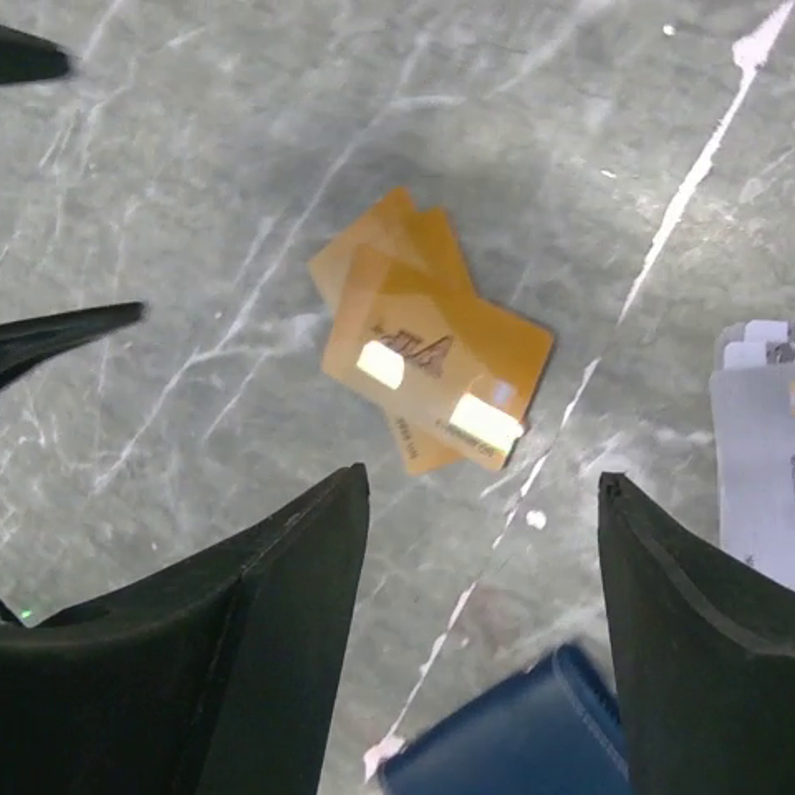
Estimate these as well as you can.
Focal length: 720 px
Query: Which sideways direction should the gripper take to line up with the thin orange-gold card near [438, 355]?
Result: left
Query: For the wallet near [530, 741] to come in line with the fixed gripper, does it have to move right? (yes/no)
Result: no
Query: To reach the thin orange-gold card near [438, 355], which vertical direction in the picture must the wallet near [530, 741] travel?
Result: up
